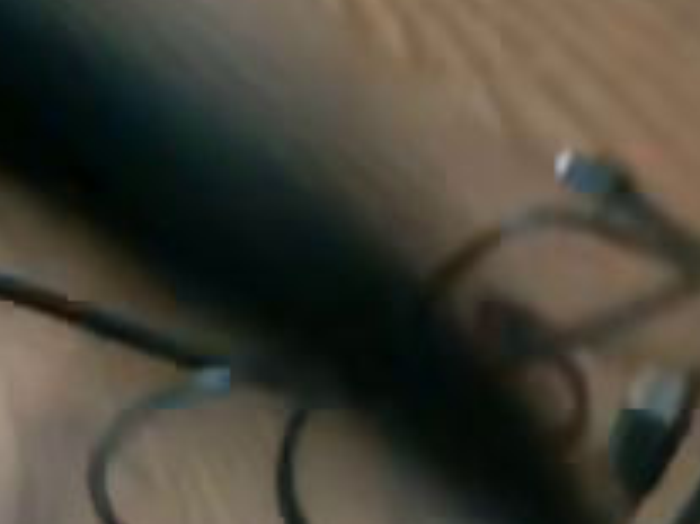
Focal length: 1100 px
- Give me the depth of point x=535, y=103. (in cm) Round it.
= 39
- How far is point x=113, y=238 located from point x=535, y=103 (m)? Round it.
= 0.21
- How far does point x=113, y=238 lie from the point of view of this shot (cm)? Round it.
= 51
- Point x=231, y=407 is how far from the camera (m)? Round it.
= 0.40
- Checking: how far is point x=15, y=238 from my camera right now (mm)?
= 559
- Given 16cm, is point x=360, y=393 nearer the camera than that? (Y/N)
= N
